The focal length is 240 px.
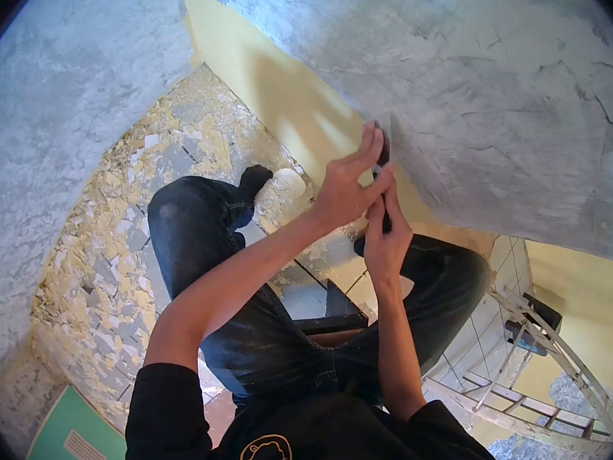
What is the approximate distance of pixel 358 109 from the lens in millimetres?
316

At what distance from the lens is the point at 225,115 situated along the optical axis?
2.516ft

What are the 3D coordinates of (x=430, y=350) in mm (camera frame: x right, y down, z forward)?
(257, 249, 403)

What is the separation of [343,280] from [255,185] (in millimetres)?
500

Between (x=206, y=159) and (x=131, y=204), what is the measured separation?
346mm

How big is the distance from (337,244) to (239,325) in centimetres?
60.4

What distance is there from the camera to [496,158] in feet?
0.575

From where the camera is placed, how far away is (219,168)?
30.90 inches

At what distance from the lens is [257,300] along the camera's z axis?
38.6 cm

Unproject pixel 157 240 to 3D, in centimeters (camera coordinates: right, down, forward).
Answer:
(-20.4, 1.2, 28.2)

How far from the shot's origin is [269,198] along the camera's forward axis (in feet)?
2.755

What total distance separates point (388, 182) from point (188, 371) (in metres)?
0.348

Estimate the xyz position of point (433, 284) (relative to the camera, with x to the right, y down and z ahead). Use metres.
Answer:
(0.273, 0.117, 0.456)

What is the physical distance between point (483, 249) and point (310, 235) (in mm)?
1228

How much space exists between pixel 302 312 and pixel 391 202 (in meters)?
0.708

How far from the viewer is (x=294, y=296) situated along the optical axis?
89.6 cm

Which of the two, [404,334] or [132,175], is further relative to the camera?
[132,175]

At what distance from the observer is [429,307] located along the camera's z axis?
435 mm

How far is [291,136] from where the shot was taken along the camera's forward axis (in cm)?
65.0
